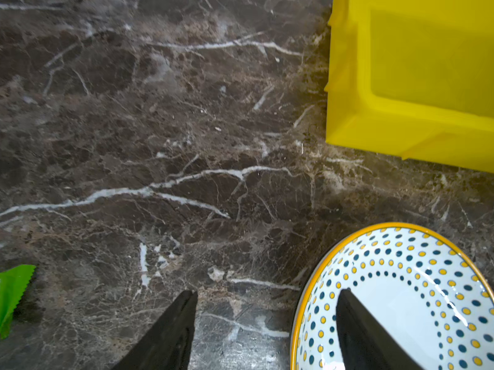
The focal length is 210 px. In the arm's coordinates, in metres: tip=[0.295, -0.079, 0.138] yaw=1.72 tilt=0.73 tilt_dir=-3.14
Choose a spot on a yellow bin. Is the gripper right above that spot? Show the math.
Yellow bin: at (445, 88)
Where the gripper would land: (247, 269)
Gap right in the picture ≈ 0.274 m
Gap up in the picture ≈ 0.221 m
Picture right, in the arm's axes = (cos(yaw), sin(yaw)) = (cos(1.72), sin(1.72)) = (-0.149, 0.989)
Picture up, in the arm's axes = (-sin(yaw), cos(yaw)) = (-0.989, -0.149)
Move = gap right · picture right + gap up · picture up = 0.274 · (-0.149, 0.989) + 0.221 · (-0.989, -0.149) = (-0.259, 0.238) m
Goal = tip + move = (0.295, -0.079) + (-0.259, 0.238) = (0.036, 0.159) m
Length of the move = √((-0.259)² + 0.238²) = 0.352 m
Lined up (within 0.02 m)? 0.352 ≥ 0.02, so no
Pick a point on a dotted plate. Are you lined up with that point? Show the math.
Dotted plate: at (418, 284)
Where the gripper would land: (247, 269)
Gap right in the picture ≈ 0.174 m
Gap up in the picture ≈ -0.014 m
Picture right, in the arm's axes = (cos(yaw), sin(yaw)) = (cos(1.72), sin(1.72)) = (-0.149, 0.989)
Picture up, in the arm's axes = (-sin(yaw), cos(yaw)) = (-0.989, -0.149)
Move = gap right · picture right + gap up · picture up = 0.174 · (-0.149, 0.989) + (-0.014) · (-0.989, -0.149) = (-0.012, 0.174) m
Goal = tip + move = (0.295, -0.079) + (-0.012, 0.174) = (0.283, 0.095) m
Length of the move = √((-0.012)² + 0.174²) = 0.174 m
Lined up (within 0.02 m)? 0.174 ≥ 0.02, so no
